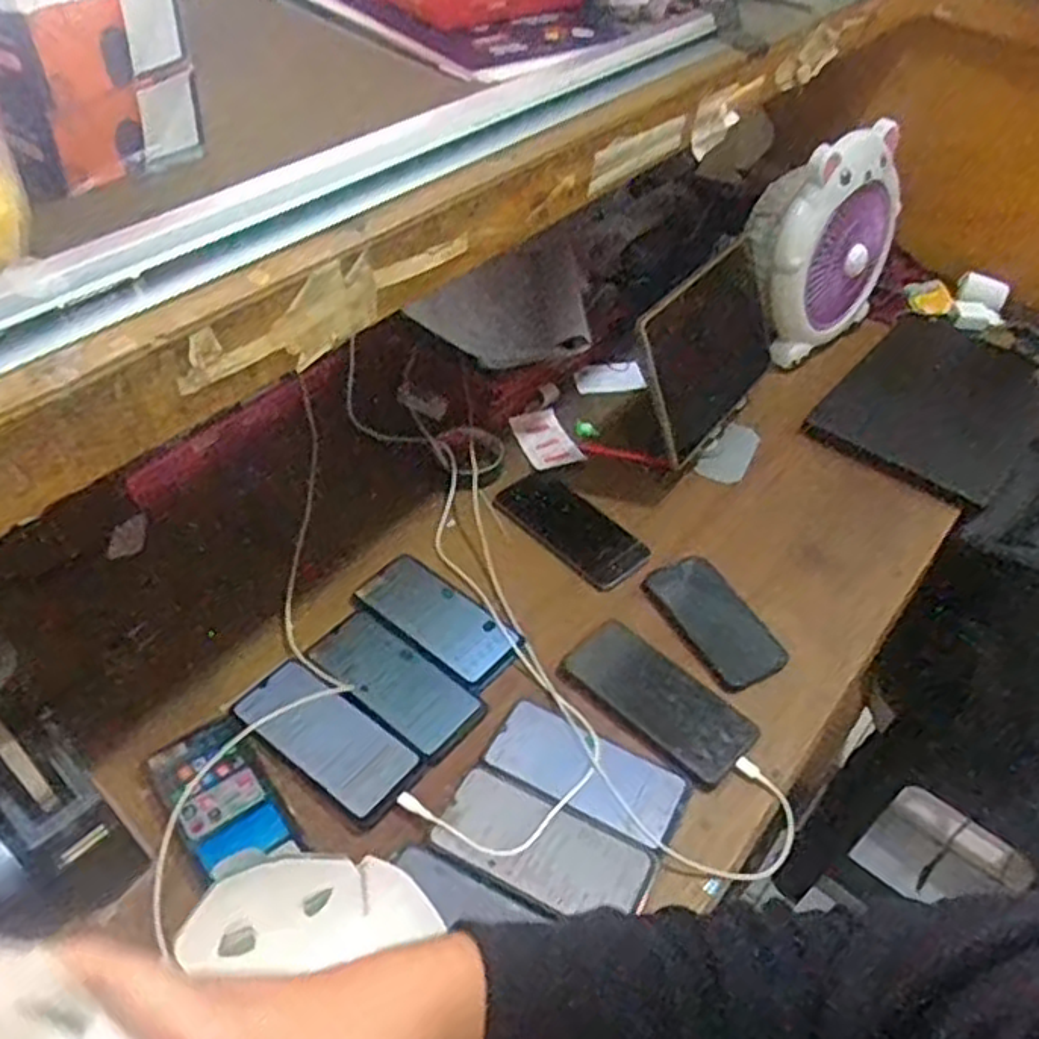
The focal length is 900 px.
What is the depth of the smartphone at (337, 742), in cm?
74.8
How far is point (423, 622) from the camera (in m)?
0.845
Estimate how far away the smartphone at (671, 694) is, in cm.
79.9
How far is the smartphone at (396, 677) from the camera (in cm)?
79.0
